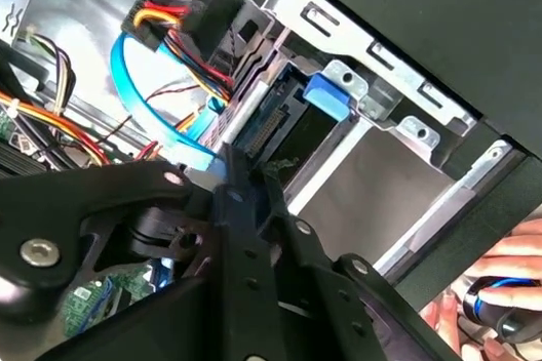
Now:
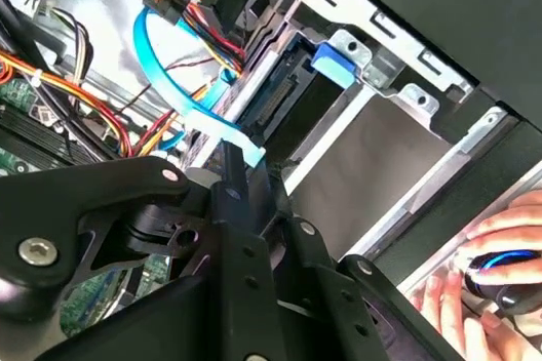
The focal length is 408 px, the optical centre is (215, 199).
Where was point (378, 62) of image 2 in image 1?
[374, 93]
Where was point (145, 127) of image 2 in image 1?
[131, 155]
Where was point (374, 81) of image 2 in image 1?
[370, 113]
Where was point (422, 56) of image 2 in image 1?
[422, 89]
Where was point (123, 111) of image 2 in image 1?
[108, 138]
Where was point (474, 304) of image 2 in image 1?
[472, 330]
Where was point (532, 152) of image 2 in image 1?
[540, 188]
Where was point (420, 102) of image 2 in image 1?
[420, 135]
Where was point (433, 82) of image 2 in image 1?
[434, 115]
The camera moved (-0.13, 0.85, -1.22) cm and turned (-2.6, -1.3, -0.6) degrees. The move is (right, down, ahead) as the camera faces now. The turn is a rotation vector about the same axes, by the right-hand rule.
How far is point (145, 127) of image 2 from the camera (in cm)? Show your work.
Match in image 1: (131, 155)
Lens distortion: small
Corrected for the turn = (131, 155) rotated by (2.6, 1.3, 0.6) degrees = (141, 136)
Disparity in y = 136 − 127 = 9 px, too small to triangulate
Depth ≈ 32.9 cm
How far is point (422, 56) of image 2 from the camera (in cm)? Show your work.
Match in image 1: (422, 89)
Lens distortion: small
Corrected for the turn = (422, 89) rotated by (2.6, 1.3, 0.6) degrees = (438, 70)
Disparity in x = 438 − 422 = 16 px
Pixels from centre = 438 − 215 = 223 px
Depth = (focal length × move right − pixels from centre × move ahead) ÷ disparity = (408 × (-0.13) − 223 × (-1.22)) ÷ 16 = (-53.04 − (-272.06)) ÷ 16 = 219.02 ÷ 16 = 13.7 cm
